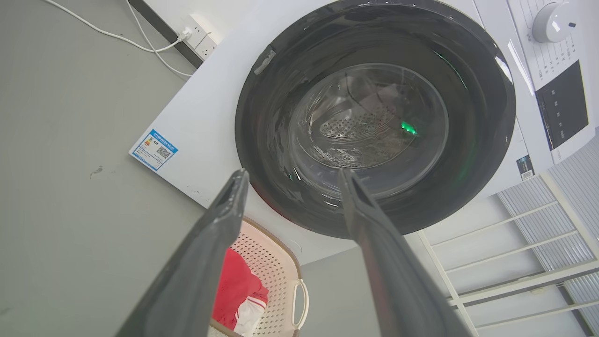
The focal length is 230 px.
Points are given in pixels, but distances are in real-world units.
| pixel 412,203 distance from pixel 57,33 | 104.7 cm |
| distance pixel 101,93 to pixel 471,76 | 86.7 cm |
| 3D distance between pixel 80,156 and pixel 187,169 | 23.5 cm |
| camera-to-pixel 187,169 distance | 57.3 cm |
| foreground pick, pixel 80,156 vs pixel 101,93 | pixel 80,156 |
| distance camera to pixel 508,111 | 35.2 cm |
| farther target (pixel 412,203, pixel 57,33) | pixel 57,33 |
